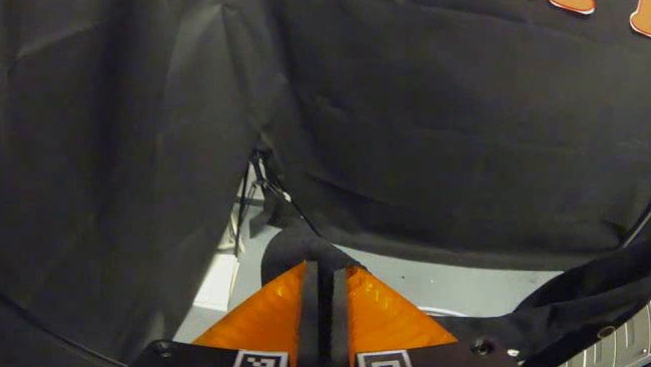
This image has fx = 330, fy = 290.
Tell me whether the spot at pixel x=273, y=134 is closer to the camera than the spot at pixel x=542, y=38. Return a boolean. False
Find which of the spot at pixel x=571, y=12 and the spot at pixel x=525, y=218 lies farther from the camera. The spot at pixel x=525, y=218.
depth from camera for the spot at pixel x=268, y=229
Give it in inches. 47.4 inches.
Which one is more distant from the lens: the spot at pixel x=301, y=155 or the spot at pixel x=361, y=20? The spot at pixel x=301, y=155.
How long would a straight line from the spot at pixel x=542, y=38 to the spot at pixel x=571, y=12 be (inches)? 4.9 inches.
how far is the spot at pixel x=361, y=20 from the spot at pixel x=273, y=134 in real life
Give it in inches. 19.7 inches.
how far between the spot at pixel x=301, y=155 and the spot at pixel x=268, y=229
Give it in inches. 14.4 inches.
